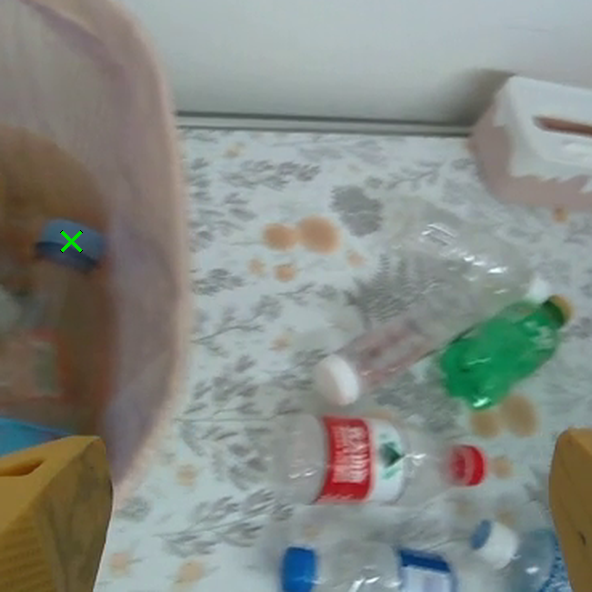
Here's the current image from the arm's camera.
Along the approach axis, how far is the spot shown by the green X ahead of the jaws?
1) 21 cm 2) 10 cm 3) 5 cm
1) 21 cm
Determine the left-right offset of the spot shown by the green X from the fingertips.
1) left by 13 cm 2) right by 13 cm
1) left by 13 cm
